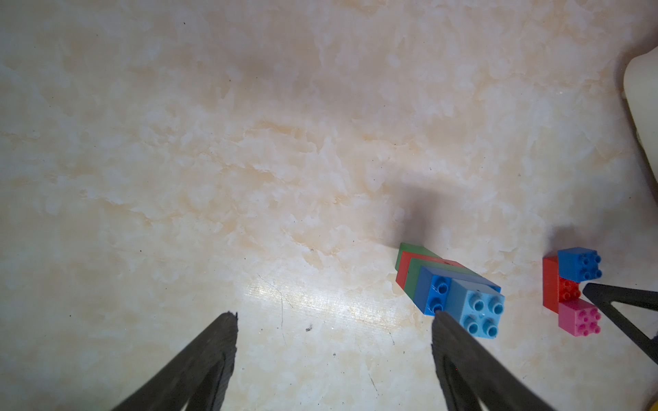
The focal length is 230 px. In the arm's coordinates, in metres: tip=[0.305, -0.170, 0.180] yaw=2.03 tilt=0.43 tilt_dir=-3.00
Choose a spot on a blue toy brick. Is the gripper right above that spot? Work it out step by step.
Blue toy brick: at (579, 260)
Spot straight below the gripper: (309, 237)
Gap right in the picture ≈ 0.311 m
Gap up in the picture ≈ -0.028 m
Picture right, in the arm's axes = (cos(yaw), sin(yaw)) = (cos(2.03), sin(2.03)) = (-0.443, 0.896)
Picture up, in the arm's axes = (-sin(yaw), cos(yaw)) = (-0.896, -0.443)
Move = gap right * picture right + gap up * picture up = 0.311 * (-0.443, 0.896) + (-0.028) * (-0.896, -0.443) = (-0.113, 0.291) m
Goal = tip + move = (0.305, -0.170) + (-0.113, 0.291) = (0.192, 0.121) m
Distance to move = sqrt((-0.113)^2 + 0.291^2) = 0.312 m
Lined up (within 0.02 m)? 0.312 >= 0.02, so no
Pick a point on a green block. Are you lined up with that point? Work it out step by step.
Green block: at (416, 263)
Spot straight below the gripper: (309, 237)
Gap right in the picture ≈ 0.093 m
Gap up in the picture ≈ -0.010 m
Picture right, in the arm's axes = (cos(yaw), sin(yaw)) = (cos(2.03), sin(2.03)) = (-0.443, 0.896)
Picture up, in the arm's axes = (-sin(yaw), cos(yaw)) = (-0.896, -0.443)
Move = gap right * picture right + gap up * picture up = 0.093 * (-0.443, 0.896) + (-0.010) * (-0.896, -0.443) = (-0.032, 0.088) m
Goal = tip + move = (0.305, -0.170) + (-0.032, 0.088) = (0.273, -0.082) m
Distance to move = sqrt((-0.032)^2 + 0.088^2) = 0.094 m
Lined up (within 0.02 m)? 0.094 >= 0.02, so no
